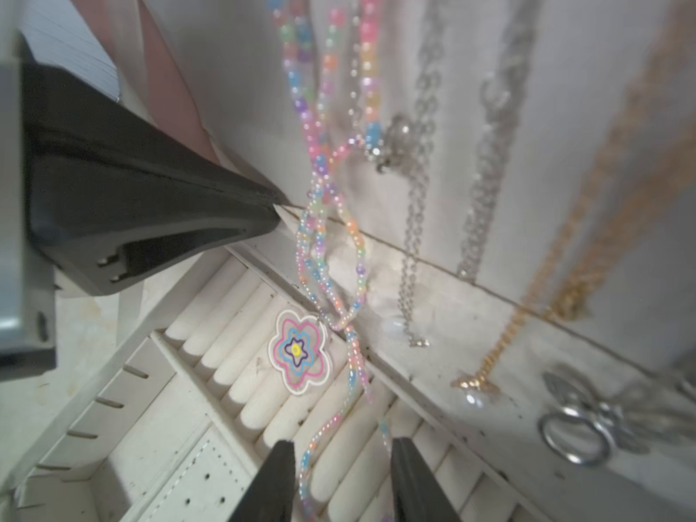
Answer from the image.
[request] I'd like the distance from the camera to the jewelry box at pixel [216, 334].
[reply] The distance from the camera to the jewelry box at pixel [216, 334] is 16.1cm.
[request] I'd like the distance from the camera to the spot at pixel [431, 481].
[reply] The distance from the camera to the spot at pixel [431, 481] is 7.0cm.
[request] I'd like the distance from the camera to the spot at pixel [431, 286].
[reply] The distance from the camera to the spot at pixel [431, 286] is 8.5cm.
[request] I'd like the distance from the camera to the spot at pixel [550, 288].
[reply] The distance from the camera to the spot at pixel [550, 288] is 6.2cm.
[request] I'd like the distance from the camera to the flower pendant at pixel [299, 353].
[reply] The distance from the camera to the flower pendant at pixel [299, 353] is 13.9cm.
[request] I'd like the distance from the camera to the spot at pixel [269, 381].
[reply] The distance from the camera to the spot at pixel [269, 381] is 14.1cm.
